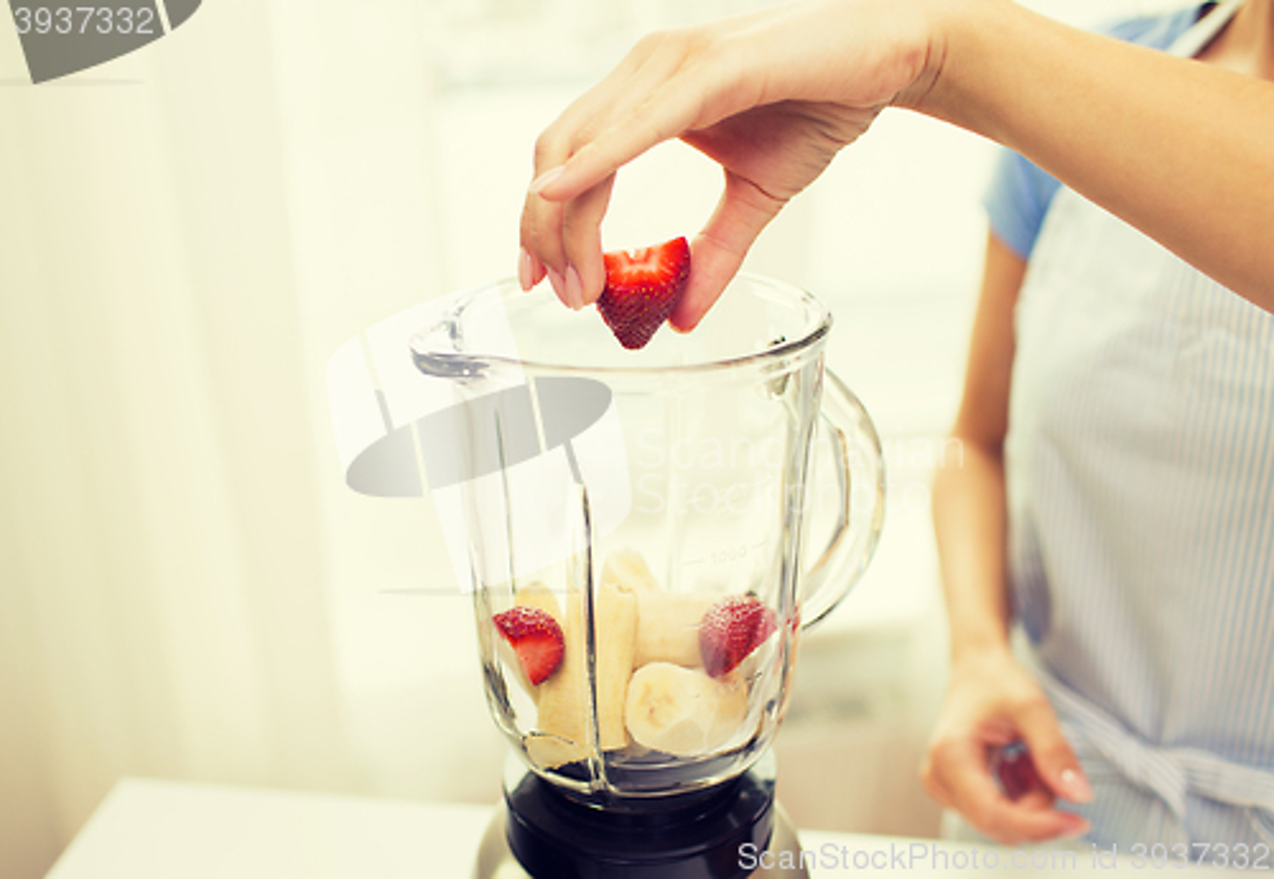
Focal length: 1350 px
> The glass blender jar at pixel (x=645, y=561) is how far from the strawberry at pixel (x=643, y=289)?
0.117 metres
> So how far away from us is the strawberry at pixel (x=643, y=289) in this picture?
0.508 metres
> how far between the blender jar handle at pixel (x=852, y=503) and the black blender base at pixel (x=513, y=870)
0.201 metres
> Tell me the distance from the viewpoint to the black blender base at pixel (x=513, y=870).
0.546 metres
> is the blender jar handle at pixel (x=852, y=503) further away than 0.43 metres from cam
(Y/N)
Y
